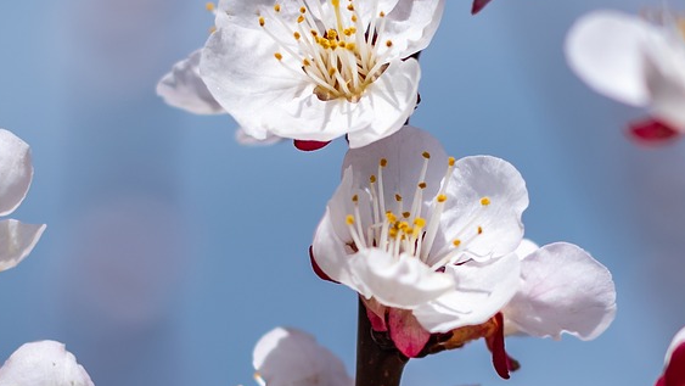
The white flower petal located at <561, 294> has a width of 1.1 centimetres.
